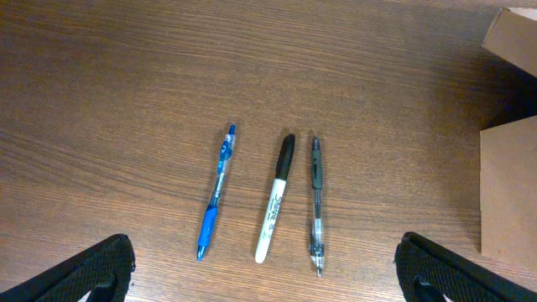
Give me the side offset to the blue pen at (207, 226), measured from the fingertips. (in inches)
2.4 inches left

I'm aiming for the white marker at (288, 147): left or right from here?
Right

How much farther forward along the gripper's pointing direction is the blue pen than the fingertips? (in inches)
5.6 inches

Please estimate how far the white marker lies ahead of the gripper tips along its pointing axis. (in inches)
7.5 inches

